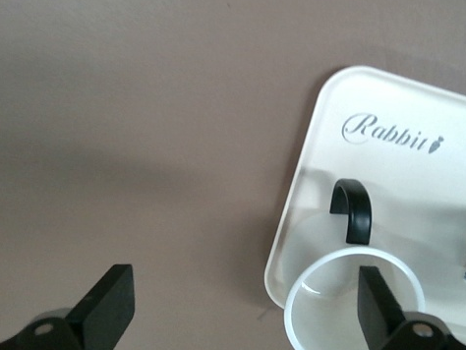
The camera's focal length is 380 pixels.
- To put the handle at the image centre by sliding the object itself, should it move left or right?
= left
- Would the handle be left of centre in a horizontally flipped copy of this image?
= yes
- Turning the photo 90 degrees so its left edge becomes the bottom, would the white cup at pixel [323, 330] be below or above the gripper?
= above
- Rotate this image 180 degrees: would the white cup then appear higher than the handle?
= yes
